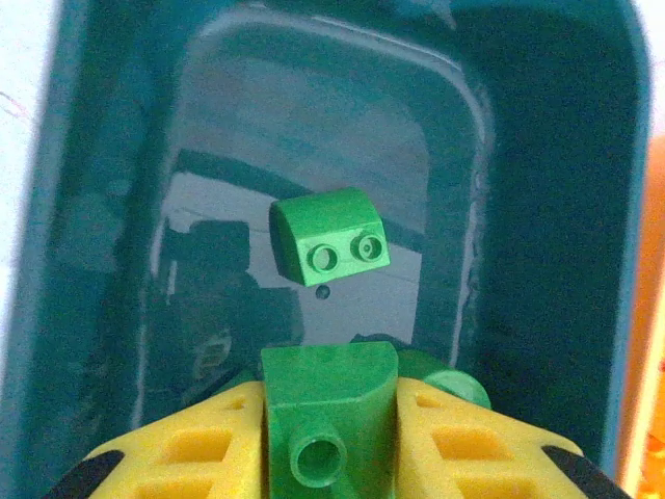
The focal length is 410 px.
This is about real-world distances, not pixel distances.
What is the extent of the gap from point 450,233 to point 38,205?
0.149 m

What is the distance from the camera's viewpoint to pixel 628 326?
126 millimetres

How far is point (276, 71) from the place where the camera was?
157mm

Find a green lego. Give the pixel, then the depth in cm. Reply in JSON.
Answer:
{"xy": [324, 377], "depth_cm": 7.7}

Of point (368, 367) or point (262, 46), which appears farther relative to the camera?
point (262, 46)

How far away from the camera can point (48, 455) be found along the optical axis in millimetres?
101

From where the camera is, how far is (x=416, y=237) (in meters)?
0.175

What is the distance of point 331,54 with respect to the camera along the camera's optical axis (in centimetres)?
16.1

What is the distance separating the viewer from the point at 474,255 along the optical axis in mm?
181

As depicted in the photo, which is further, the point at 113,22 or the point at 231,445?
the point at 113,22

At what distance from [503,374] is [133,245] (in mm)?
149

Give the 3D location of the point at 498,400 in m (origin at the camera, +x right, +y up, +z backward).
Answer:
(0.070, -0.061, -0.166)

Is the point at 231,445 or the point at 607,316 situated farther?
the point at 607,316

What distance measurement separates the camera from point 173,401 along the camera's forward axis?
150 mm

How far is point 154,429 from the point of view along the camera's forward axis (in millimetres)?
69

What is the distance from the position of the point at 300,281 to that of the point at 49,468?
8.5 cm

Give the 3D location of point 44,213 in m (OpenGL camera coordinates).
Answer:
(-0.059, 0.008, -0.085)

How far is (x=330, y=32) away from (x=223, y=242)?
9.2 centimetres
